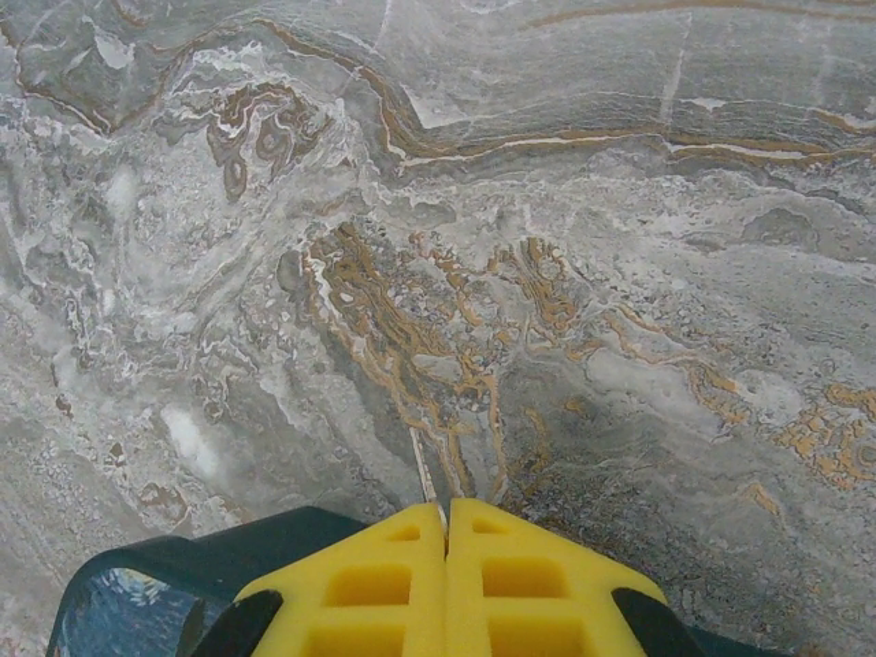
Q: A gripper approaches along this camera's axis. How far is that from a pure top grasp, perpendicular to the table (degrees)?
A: 19
